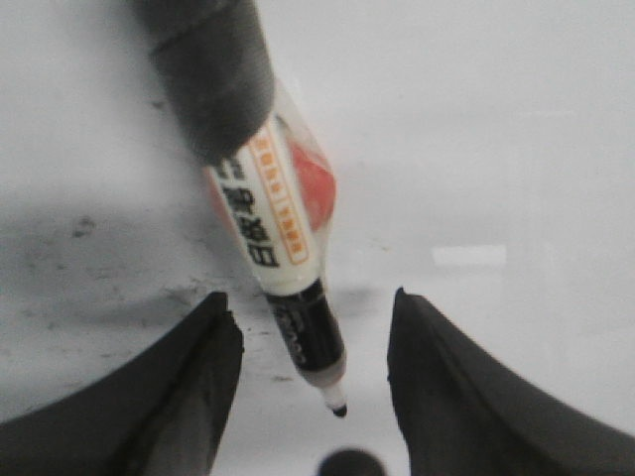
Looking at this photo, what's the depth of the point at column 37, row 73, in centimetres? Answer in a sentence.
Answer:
Seen from the camera, the point at column 37, row 73 lies at a depth of 10.3 cm.
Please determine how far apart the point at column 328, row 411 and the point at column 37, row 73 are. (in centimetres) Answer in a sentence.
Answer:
Measured point to point, the point at column 328, row 411 and the point at column 37, row 73 are 14.1 cm apart.
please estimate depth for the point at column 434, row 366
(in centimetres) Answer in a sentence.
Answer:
The camera is separated from the point at column 434, row 366 by 9.4 cm.
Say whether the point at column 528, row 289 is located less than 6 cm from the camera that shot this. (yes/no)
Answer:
No
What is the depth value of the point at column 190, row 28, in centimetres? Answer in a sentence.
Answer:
In this image, the depth of the point at column 190, row 28 is roughly 7.4 cm.
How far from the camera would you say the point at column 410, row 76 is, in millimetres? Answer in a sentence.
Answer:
The estimated depth of the point at column 410, row 76 from the camera is 108 mm.
